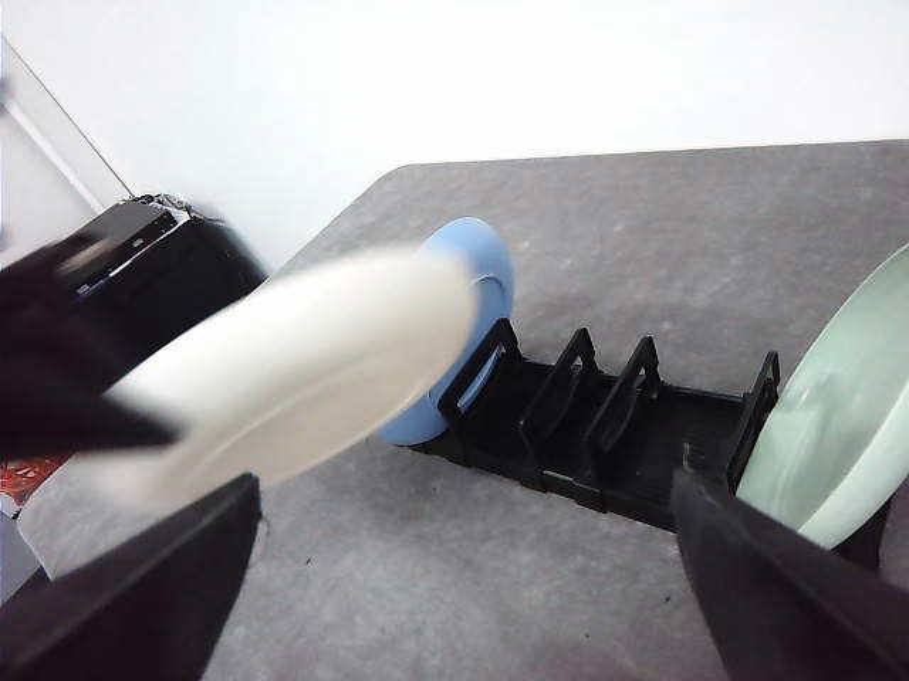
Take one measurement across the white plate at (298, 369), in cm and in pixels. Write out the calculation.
Actual size: about 9.5 cm
Edge pixels: (234, 303), (323, 459)
Size in the image = sqrt((323 - 234)^2 + (459 - 303)^2) = 180 px
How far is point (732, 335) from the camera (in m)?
0.534
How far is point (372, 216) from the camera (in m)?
1.000
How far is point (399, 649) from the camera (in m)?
0.448
